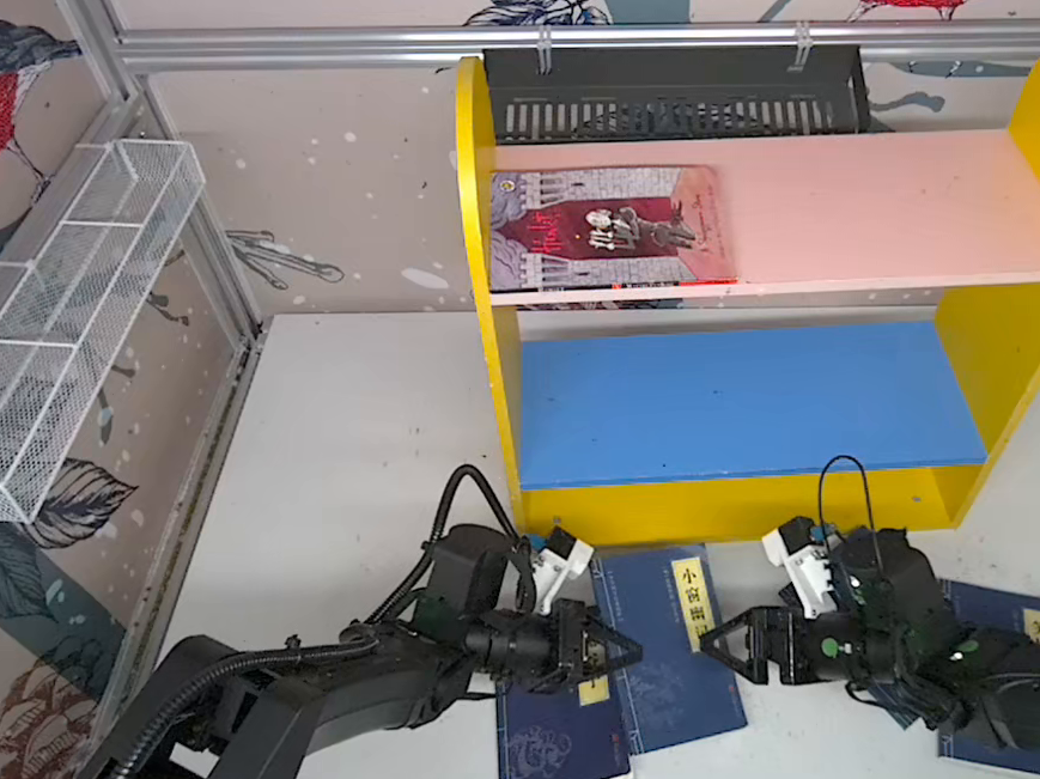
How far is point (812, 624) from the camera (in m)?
0.77
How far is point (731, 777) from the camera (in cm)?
83.8
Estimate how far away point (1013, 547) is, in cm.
100.0
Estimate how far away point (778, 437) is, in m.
0.91
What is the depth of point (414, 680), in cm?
63.9
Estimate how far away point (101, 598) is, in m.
0.95
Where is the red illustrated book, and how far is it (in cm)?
(554, 229), 71.9 cm
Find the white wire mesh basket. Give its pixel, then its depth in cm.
(91, 259), 85.7 cm
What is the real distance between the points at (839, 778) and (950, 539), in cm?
31.4
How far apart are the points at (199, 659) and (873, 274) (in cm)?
54.4
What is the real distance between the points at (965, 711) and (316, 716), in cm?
45.2
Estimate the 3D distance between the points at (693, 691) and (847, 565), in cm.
23.2
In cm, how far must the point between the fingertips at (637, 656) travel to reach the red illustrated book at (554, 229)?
41.2
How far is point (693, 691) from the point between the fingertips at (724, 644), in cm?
5.4
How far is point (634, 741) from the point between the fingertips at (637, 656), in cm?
7.8
